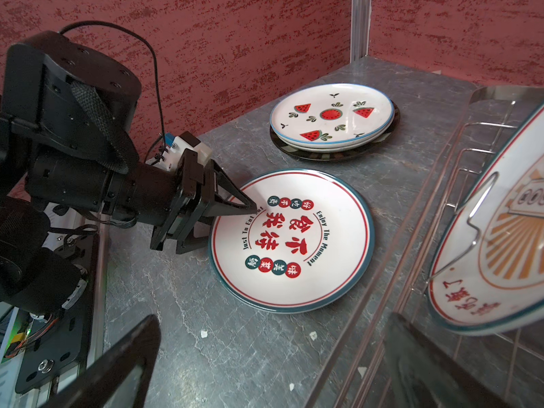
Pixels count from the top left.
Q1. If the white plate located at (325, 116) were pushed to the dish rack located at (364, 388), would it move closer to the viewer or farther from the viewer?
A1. Closer

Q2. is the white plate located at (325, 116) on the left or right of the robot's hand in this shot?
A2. Right

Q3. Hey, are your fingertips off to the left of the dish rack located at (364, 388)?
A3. Yes

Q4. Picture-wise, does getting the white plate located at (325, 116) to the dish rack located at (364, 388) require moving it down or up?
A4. Down

